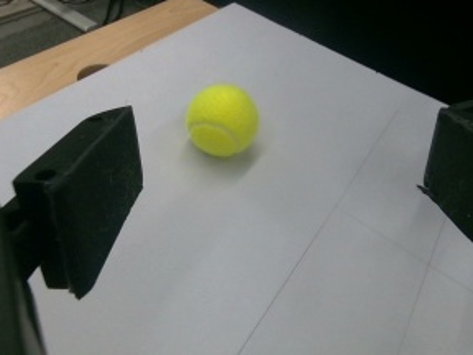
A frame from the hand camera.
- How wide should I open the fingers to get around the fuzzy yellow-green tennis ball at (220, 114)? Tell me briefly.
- Probably around 2.5 inches.
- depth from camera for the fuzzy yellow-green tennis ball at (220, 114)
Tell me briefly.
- 11.9 inches or so.
